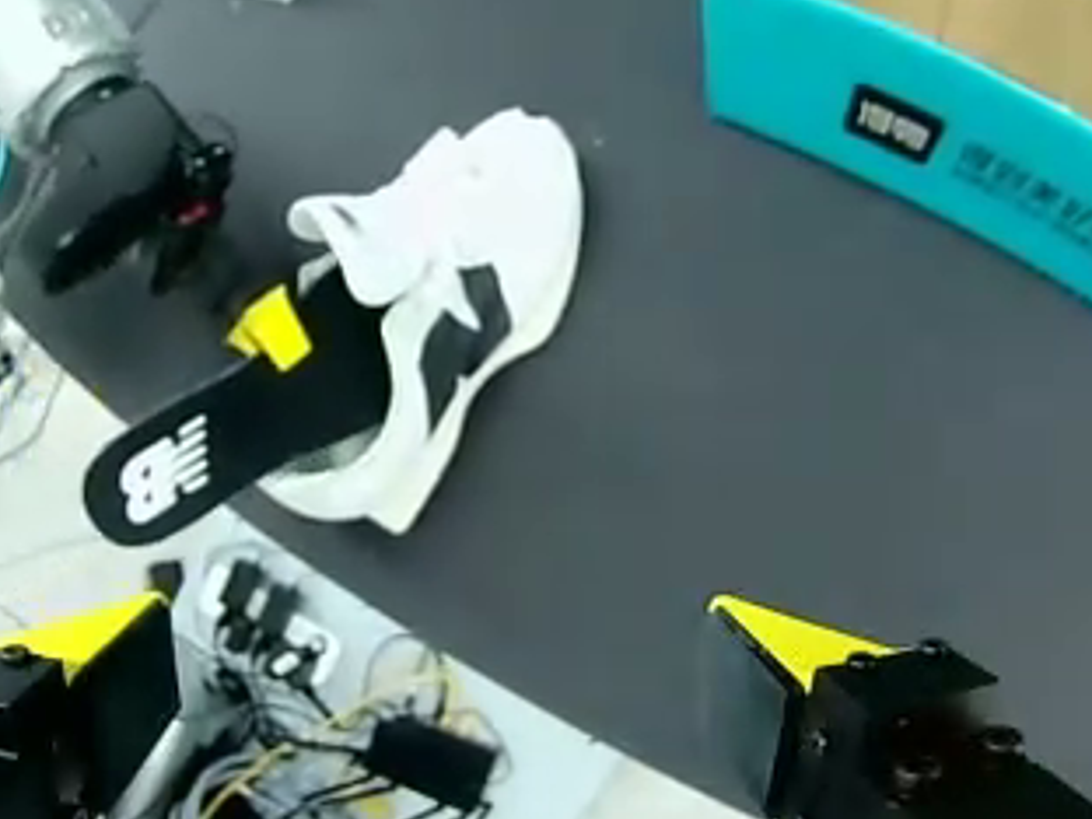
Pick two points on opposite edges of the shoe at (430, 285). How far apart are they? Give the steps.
Physical span ≈ 24.8 cm
Edges: (405, 531), (446, 130)
Apparent span = √((446 - 405)² + (531 - 130)²) = 403 px
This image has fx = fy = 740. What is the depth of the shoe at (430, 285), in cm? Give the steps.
Distance = focal length · physical span / apparent span = 740 · 24.8 / 403 = 45.5 cm
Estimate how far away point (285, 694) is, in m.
1.129
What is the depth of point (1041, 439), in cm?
35.5
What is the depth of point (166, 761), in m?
0.982
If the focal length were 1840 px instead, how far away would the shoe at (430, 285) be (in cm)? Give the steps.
Distance = focal length · physical span / apparent span = 1840 · 24.8 / 403 = 113.2 cm
